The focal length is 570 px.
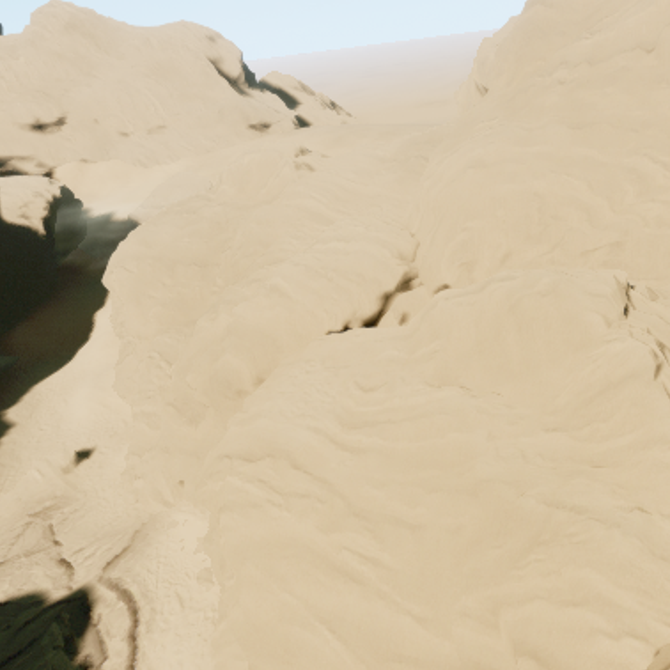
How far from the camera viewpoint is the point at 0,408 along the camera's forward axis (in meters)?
48.0

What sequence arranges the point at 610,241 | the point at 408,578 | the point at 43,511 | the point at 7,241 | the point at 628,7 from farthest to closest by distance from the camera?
the point at 7,241 → the point at 43,511 → the point at 628,7 → the point at 610,241 → the point at 408,578

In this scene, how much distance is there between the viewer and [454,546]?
17218mm

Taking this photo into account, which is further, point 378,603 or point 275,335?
point 275,335

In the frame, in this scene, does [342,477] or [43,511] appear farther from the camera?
[43,511]

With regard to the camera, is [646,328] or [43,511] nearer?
[646,328]

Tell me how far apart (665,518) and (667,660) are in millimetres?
5624

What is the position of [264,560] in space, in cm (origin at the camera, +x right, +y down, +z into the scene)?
(-211, 730, 2073)

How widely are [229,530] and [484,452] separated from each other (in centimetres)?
967

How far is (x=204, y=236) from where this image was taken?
41128mm

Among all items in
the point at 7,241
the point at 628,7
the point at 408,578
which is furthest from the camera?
the point at 7,241

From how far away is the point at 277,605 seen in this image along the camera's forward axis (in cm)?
2017

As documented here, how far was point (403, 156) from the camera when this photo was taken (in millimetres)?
37550

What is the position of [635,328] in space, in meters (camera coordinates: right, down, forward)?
(8.69, -0.17, 15.48)

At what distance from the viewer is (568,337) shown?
16.5m

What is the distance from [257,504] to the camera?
70.2 feet

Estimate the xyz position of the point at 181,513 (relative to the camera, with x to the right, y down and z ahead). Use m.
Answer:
(-7.90, 9.24, 33.86)

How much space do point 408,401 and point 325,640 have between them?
7487 millimetres

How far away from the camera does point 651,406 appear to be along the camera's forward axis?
45.6 ft

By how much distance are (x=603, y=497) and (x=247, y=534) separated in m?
12.4

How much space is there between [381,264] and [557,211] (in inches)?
337

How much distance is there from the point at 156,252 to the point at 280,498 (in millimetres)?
26429

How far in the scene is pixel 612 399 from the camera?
584 inches
